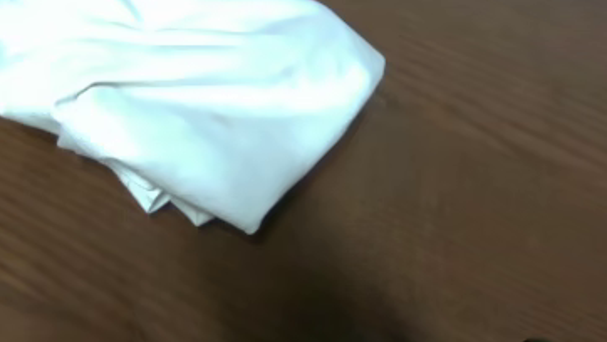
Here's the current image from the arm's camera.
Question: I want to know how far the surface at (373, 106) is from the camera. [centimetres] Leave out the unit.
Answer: 30.9

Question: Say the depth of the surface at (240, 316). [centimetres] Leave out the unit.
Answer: 21.7

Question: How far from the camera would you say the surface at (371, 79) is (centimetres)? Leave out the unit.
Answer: 26.3

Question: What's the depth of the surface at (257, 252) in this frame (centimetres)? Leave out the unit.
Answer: 23.6

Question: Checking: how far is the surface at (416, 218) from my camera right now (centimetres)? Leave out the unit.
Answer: 26.7

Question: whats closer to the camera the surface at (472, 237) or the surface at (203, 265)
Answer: surface at (203, 265)

